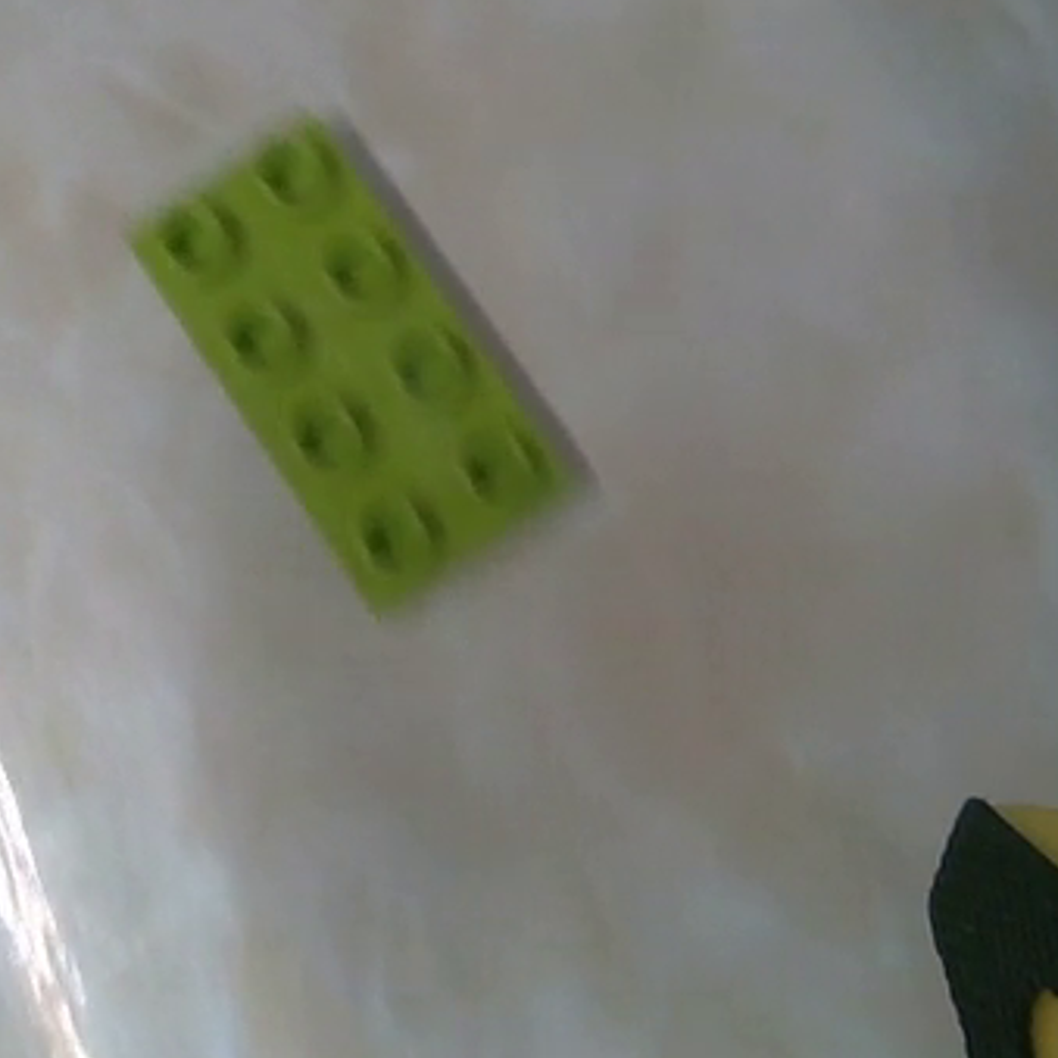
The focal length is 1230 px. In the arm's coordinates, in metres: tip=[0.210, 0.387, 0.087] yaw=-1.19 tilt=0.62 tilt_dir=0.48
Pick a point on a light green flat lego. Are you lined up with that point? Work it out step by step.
Light green flat lego: at (357, 369)
Where the gripper would land, going straight down: (426, 755)
Error right in the image ≈ -0.007 m
Error up in the image ≈ 0.051 m
Image right, in the arm's axes = (cos(yaw), sin(yaw)) = (cos(-1.19), sin(-1.19)) = (0.372, -0.928)
Image up, in the arm's axes = (-sin(yaw), cos(yaw)) = (0.928, 0.372)
Move = error right × image right + error up × image up = -0.007 × (0.372, -0.928) + 0.051 × (0.928, 0.372) = (0.045, 0.025) m
New position = tip + move = (0.210, 0.387) + (0.045, 0.025) = (0.255, 0.412) m
Distance to move = √(0.045² + 0.025²) = 0.051 m
Lined up (within 0.02 m)? 0.051 ≥ 0.02, so no
